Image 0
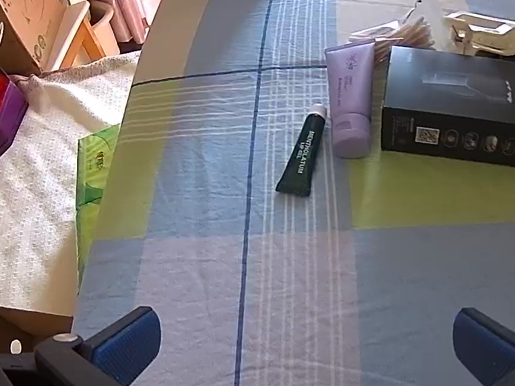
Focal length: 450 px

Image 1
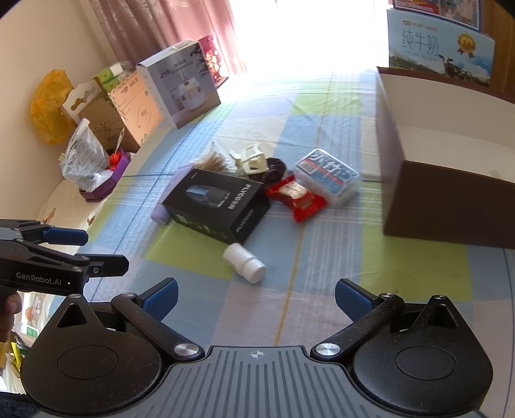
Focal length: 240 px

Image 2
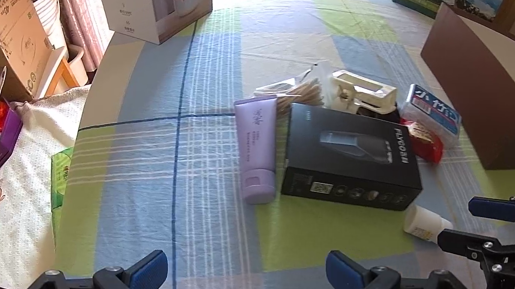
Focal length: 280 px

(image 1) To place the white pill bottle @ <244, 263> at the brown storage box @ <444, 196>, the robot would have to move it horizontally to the right in the image.
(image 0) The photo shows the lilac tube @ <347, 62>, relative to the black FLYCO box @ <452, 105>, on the left.
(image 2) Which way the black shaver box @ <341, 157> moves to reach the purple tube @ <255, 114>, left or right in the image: left.
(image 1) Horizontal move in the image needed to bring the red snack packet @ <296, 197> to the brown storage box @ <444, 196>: right.
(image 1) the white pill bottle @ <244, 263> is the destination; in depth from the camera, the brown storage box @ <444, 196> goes farther
